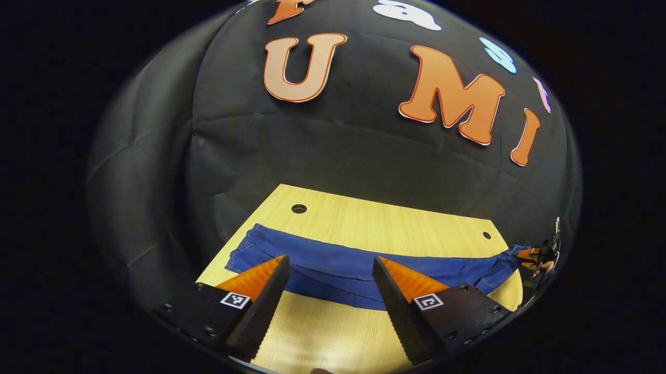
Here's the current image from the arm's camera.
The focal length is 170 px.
Input: Looking at this photo, what's the depth of the worktop at (395, 223)? No need to be exact. Reply in plain English.
Output: It's 0.59 m away.
Input: Looking at this photo, what's the depth of the jeans at (364, 273)? No need to be exact. Reply in plain English.
Output: Estimated at 0.37 m.
Input: what is distance of point (322, 227) to the camera
No need to be exact. Reply in plain English.
Output: 0.53 m or so.
